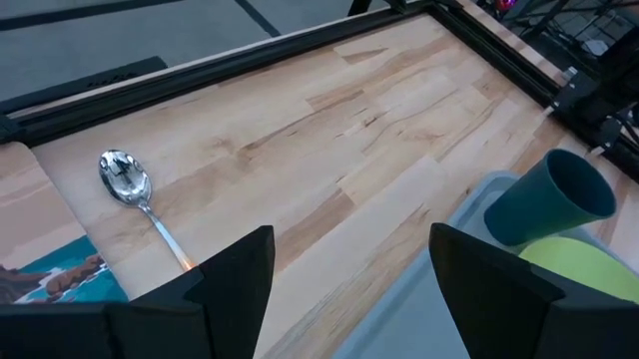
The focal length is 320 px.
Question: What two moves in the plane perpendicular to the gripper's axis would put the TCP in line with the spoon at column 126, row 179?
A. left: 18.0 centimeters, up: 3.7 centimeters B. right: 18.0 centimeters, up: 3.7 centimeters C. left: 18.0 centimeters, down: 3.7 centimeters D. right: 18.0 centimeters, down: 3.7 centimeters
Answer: C

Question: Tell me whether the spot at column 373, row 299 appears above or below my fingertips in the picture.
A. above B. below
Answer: B

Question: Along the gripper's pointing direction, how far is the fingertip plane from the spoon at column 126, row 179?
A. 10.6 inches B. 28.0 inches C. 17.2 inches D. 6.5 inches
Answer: D

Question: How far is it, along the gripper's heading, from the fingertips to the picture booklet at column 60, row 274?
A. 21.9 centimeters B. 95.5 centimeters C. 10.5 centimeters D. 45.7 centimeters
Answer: C

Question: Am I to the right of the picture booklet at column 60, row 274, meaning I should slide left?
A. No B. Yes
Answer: B

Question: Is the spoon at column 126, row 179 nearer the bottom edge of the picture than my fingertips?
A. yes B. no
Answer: B

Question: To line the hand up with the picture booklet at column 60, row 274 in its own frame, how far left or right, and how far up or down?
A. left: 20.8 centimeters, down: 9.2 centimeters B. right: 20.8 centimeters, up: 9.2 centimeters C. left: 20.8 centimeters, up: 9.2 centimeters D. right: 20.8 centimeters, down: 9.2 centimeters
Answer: A

